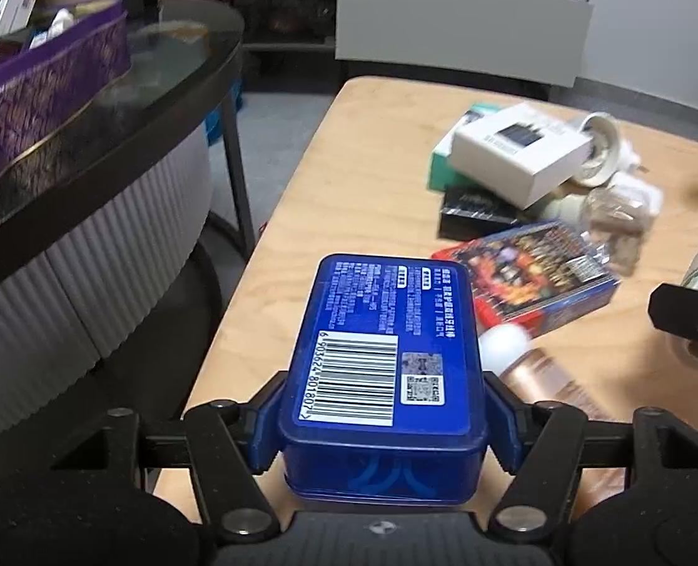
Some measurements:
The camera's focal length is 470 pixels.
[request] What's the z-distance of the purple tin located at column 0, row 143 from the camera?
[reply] 0.212 metres.
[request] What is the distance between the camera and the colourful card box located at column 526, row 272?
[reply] 0.225 metres.
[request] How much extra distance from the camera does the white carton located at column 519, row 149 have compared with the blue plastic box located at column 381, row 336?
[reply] 0.103 metres.
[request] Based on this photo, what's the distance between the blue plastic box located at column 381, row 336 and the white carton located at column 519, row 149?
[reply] 0.163 metres.
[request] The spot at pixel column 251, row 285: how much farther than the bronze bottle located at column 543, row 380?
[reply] 0.078 metres.
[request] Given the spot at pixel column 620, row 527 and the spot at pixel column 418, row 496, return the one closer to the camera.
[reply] The spot at pixel column 620, row 527.
